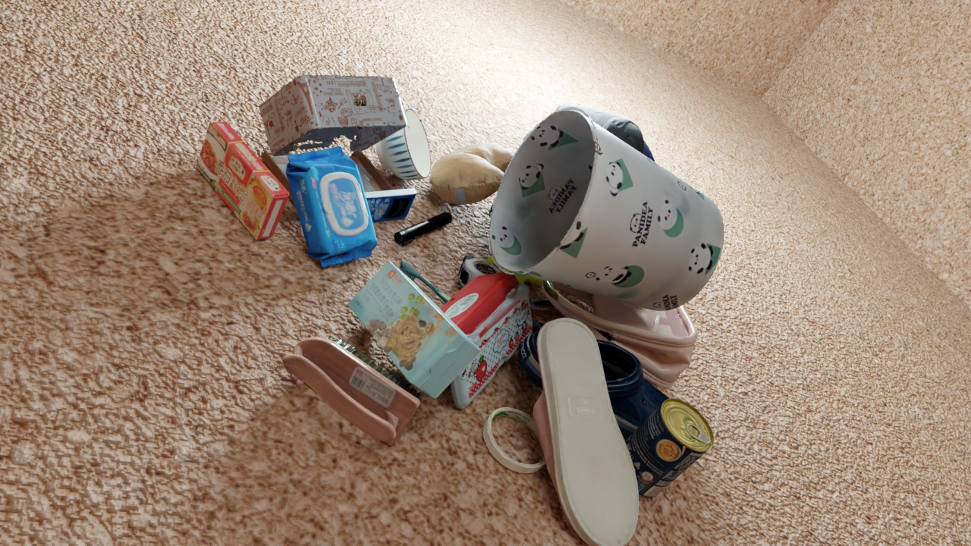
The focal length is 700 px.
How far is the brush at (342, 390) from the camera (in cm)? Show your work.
Edge pixels: (293, 348), (407, 423)
True size across the line of sight ≈ 14.4 cm
Size in the image = sqrt((407 - 293)^2 + (423 - 348)^2) = 136 px
Depth = focal length * true size / size in the image = 700 * 14.4 / 136 = 74.1 cm
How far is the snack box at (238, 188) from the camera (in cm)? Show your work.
Edge pixels: (206, 136), (278, 222)
True size across the line of sight ≈ 14.5 cm
Size in the image = sqrt((278 - 206)^2 + (222 - 136)^2) = 112 px
Depth = focal length * true size / size in the image = 700 * 14.5 / 112 = 90.6 cm
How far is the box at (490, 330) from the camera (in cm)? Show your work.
Edge pixels: (470, 280), (469, 404)
True size across the line of sight ≈ 15.8 cm
Size in the image = sqrt((470 - 469)^2 + (404 - 280)^2) = 124 px
Depth = focal length * true size / size in the image = 700 * 15.8 / 124 = 89.2 cm
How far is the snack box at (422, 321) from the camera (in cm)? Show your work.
Edge pixels: (364, 285), (456, 376)
True size across the line of sight ≈ 14.8 cm
Size in the image = sqrt((456 - 364)^2 + (376 - 285)^2) = 129 px
Depth = focal length * true size / size in the image = 700 * 14.8 / 129 = 80.3 cm
